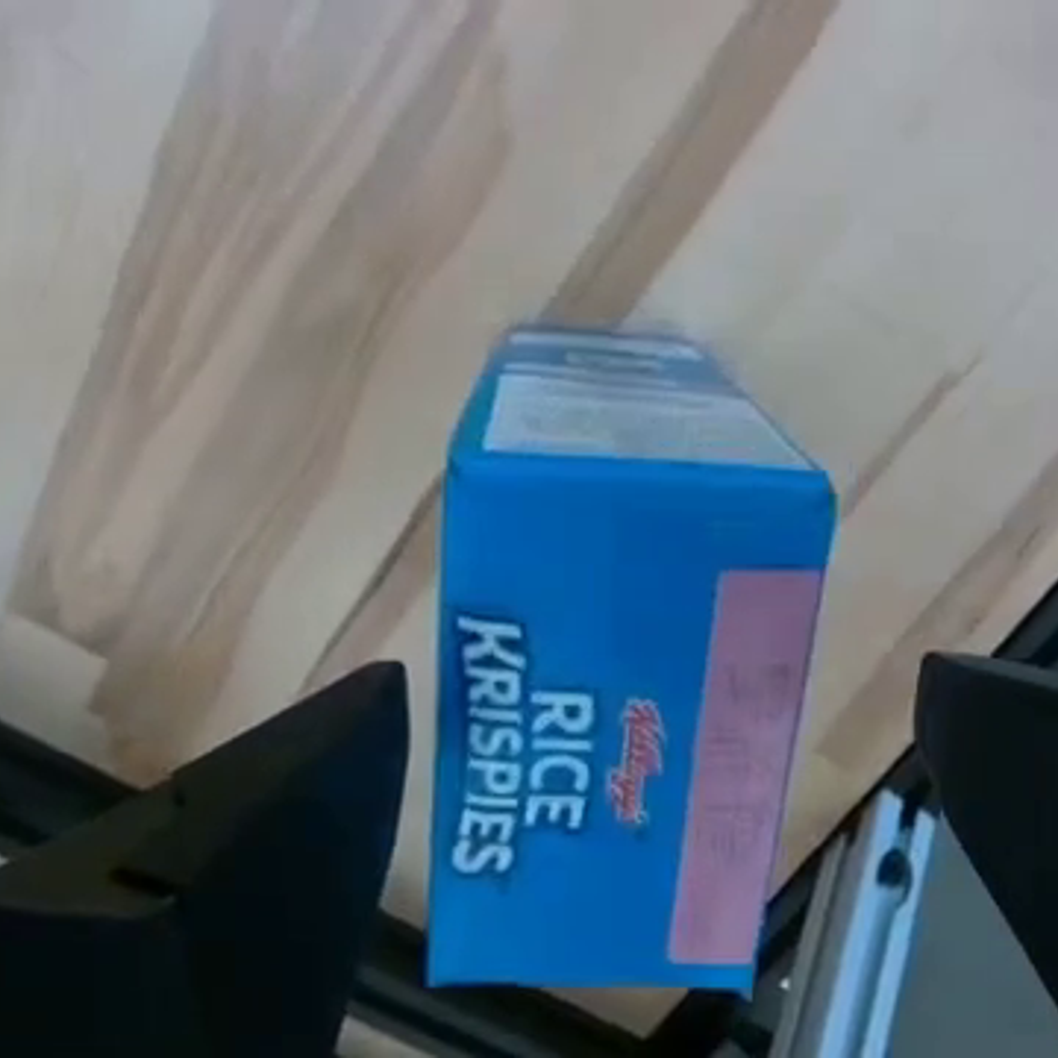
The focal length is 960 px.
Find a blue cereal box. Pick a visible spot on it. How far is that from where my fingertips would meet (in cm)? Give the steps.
Where the fingertips would meet: pixel (662, 705), depth ≈ 11.0 cm
Blue cereal box: pixel (639, 501), depth ≈ 9.8 cm
Ahead = object depth - fingertip depth = 9.8 - 11.0 = -1.2 cm
Right of the fingertips ≈ -0.3 cm
Down from the fingertips ≈ -2.3 cm
Total distance = sqrt(ahead^2 + right^2 + down^2) = sqrt((-1.2)^2 + (-0.3)^2 + (-2.3)^2) = 2.6 cm
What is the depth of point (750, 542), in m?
0.100
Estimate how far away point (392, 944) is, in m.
0.271
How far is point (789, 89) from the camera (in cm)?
19.7
